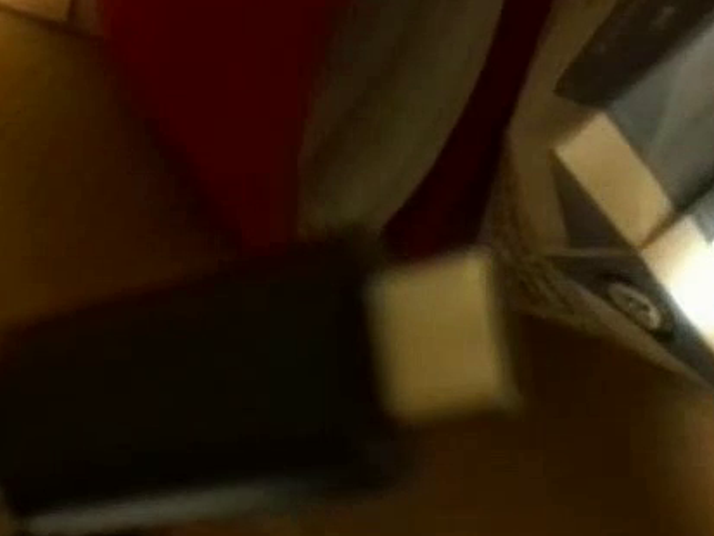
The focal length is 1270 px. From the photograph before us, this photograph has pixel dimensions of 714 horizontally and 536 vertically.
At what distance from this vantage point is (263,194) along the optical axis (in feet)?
0.92

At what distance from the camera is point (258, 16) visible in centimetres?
27.3

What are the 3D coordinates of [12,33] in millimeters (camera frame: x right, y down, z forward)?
(-109, -74, 398)

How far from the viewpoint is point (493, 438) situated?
0.28 meters

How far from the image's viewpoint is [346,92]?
31.2cm

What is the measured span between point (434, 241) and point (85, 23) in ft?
0.56

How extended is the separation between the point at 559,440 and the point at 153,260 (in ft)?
0.34

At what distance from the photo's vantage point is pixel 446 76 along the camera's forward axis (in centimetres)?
29.2

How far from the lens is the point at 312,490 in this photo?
0.311 ft

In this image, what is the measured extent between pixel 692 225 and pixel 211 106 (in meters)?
0.13

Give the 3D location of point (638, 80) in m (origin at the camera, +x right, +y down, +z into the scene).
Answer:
(0.045, -0.030, 0.207)

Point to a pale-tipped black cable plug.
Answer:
(203, 403)

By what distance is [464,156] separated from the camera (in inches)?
11.57

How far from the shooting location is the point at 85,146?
0.34 m
